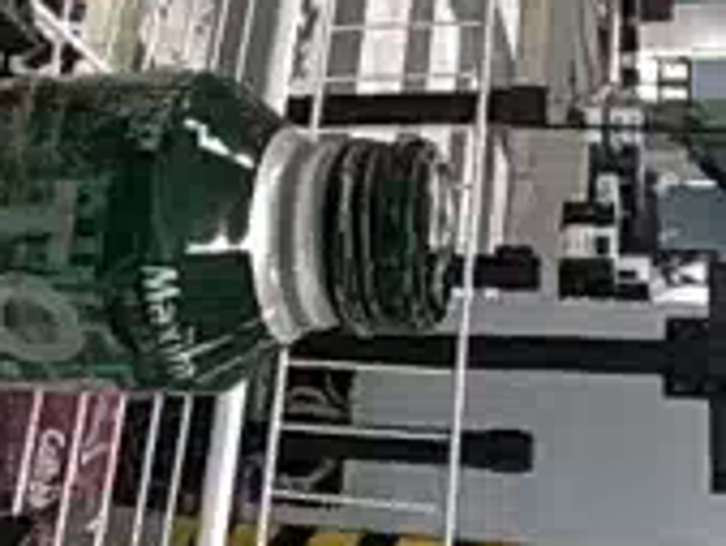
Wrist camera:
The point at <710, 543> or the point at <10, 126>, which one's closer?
The closer one is the point at <10, 126>.
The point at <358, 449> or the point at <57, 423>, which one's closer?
The closer one is the point at <57, 423>.
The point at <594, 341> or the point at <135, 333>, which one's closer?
The closer one is the point at <135, 333>.
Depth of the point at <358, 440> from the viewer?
Somewhere near 1.56 m.
